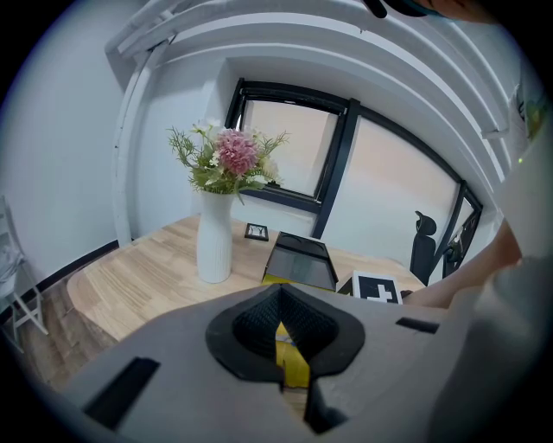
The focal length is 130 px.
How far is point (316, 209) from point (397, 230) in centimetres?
87.6

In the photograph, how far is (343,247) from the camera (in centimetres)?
110.3

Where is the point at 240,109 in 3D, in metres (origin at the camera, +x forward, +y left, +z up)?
(0.874, 0.315, 0.936)

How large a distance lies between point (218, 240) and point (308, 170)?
98.5 cm

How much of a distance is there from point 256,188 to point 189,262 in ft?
1.02

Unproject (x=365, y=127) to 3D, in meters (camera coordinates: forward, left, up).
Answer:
(0.825, -0.726, 0.777)

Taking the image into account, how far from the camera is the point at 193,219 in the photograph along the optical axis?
0.62 metres

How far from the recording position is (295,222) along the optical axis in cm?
109.7

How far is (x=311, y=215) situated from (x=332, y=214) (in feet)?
0.57

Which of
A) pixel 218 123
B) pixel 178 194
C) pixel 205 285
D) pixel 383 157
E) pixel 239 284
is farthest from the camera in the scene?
pixel 383 157

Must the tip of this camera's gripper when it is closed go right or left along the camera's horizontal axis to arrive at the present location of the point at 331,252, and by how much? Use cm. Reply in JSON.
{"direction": "right", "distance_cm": 27.7}

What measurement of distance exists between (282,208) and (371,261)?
2.437 feet

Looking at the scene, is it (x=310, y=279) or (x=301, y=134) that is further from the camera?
(x=301, y=134)

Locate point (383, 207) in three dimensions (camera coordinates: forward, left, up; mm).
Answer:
(970, -925, 124)

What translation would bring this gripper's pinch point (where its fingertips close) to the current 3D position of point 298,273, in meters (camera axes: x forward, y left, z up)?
(0.238, -0.048, -0.094)

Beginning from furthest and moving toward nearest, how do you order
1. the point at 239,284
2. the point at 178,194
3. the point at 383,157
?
the point at 383,157, the point at 178,194, the point at 239,284

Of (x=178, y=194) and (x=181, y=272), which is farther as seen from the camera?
(x=178, y=194)

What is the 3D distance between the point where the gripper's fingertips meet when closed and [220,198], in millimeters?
209

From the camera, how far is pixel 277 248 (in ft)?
1.47

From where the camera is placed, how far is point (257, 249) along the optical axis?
0.52 metres

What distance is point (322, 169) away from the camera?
1.02 m

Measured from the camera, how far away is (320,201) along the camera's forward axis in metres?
1.01

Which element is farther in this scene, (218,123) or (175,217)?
(175,217)

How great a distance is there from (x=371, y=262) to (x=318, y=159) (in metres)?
0.86

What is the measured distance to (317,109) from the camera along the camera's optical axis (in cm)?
79.0

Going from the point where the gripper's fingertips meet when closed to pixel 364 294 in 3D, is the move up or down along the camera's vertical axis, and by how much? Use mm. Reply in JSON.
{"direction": "down", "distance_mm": 27}

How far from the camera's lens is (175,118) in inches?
25.29
